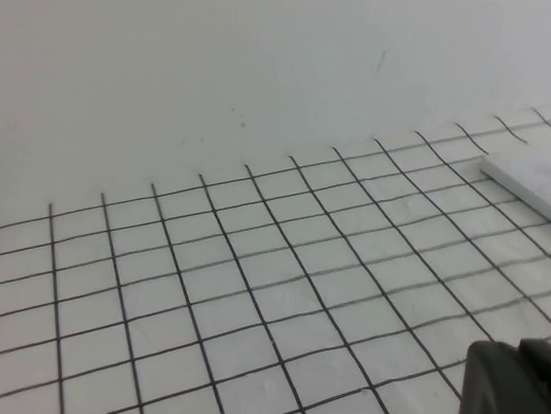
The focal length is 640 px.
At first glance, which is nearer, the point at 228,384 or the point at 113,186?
the point at 228,384

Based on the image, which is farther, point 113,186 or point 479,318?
point 113,186

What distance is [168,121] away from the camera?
0.604 metres

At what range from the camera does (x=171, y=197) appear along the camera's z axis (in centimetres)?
60.9

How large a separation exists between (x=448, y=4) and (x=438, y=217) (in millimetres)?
203

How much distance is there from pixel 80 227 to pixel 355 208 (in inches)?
9.85

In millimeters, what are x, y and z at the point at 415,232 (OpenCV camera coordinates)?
(124, 23, 568)

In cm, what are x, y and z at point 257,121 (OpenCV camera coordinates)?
(-1.8, -8.5, 63.5)

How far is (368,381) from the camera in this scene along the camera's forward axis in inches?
16.66

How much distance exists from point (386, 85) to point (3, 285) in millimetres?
403

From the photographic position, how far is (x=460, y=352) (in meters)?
0.446

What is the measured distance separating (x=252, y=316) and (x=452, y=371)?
5.76 inches

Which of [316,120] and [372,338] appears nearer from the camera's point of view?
[372,338]

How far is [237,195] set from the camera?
0.611 metres

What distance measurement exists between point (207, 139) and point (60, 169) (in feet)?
0.464

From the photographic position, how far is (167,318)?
0.476 meters

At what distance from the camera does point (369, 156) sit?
67.0cm

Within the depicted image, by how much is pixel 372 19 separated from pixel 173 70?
0.191 metres

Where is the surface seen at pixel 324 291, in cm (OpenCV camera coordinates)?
(3.8, 6.6, 49.7)

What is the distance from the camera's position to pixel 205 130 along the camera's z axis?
623mm

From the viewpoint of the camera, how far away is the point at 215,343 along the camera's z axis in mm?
454
